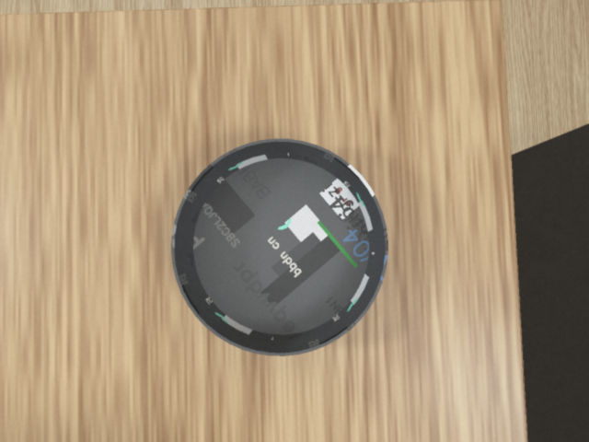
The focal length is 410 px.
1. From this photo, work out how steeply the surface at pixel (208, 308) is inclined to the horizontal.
79 degrees.
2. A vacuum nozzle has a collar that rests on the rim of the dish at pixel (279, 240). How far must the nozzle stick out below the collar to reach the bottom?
1.2 inches.
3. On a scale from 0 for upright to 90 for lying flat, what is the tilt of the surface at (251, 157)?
12 degrees.
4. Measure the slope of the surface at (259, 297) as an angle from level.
0 degrees.
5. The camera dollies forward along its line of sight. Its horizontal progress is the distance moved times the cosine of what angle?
87 degrees.
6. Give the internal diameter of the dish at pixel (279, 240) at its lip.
5.3 inches.
